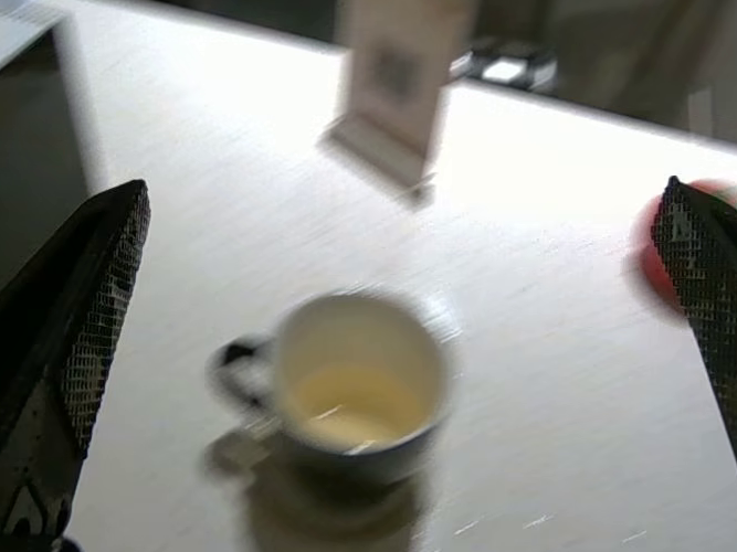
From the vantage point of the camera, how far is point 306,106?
61.9 cm

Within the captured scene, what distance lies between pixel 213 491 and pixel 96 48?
0.46 m

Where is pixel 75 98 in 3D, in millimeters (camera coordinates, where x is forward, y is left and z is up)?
(445, 190, 115)

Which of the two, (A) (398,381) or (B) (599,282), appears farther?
(B) (599,282)

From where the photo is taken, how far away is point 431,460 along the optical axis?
41.6cm

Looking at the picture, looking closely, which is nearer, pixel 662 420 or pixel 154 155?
pixel 662 420

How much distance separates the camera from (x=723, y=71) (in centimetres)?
132.0

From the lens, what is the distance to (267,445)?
1.359ft

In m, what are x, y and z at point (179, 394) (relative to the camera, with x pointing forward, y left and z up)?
(0.431, 0.115, -0.072)

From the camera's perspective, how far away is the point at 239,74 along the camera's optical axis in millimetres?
643

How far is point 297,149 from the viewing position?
581 mm

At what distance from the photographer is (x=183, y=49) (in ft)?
2.18

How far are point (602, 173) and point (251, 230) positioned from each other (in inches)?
11.58

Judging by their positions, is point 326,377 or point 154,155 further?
point 154,155

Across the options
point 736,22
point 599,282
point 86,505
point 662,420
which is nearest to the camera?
point 86,505

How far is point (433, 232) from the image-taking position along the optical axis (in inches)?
20.99

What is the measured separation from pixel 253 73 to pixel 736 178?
0.43 metres

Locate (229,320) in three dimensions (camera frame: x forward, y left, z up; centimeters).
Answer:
(46.8, 9.2, -2.9)

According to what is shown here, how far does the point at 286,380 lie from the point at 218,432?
0.266ft

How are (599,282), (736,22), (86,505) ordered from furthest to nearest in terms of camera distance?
(736,22) → (599,282) → (86,505)

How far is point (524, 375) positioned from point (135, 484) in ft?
0.80

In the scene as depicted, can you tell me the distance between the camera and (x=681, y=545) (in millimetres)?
395

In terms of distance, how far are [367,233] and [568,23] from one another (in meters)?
1.33
